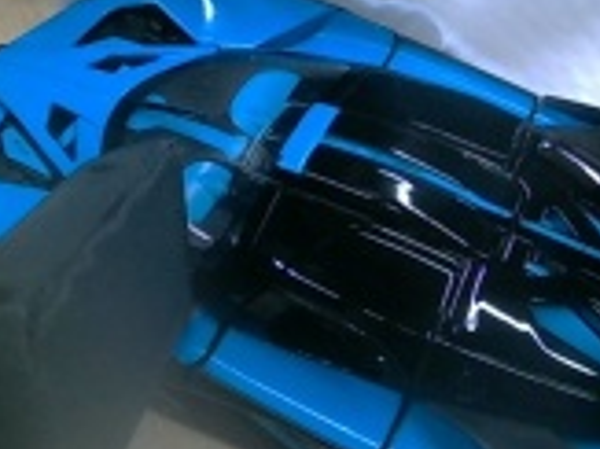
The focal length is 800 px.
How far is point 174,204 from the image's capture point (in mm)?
88

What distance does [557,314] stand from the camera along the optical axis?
0.308ft

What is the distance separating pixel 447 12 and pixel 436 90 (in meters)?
0.031

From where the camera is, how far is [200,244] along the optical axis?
0.106 metres

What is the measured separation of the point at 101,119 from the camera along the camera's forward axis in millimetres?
123

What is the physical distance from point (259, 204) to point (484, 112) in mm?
35

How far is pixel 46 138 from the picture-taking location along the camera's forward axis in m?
0.122

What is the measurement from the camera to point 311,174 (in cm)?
10.2

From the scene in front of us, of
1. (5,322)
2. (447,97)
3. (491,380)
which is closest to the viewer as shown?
(5,322)

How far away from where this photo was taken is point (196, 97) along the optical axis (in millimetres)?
122

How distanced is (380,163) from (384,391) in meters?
0.028

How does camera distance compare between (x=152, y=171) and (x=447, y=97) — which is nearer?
(x=152, y=171)

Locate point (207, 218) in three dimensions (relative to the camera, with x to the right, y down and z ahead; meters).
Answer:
(-0.012, -0.001, 0.108)

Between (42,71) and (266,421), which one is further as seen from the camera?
(42,71)

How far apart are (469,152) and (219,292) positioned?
3.7 centimetres

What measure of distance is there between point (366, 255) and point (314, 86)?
3.1cm

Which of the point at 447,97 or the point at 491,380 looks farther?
the point at 447,97

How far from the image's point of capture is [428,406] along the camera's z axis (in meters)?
0.095

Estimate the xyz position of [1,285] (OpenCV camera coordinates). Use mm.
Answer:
(-23, 4, 66)

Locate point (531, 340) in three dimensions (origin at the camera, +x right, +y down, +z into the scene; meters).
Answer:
(0.027, 0.014, 0.093)

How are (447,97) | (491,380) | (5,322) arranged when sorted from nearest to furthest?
(5,322), (491,380), (447,97)

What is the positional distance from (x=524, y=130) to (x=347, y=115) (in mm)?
25

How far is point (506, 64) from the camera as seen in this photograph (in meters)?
0.139
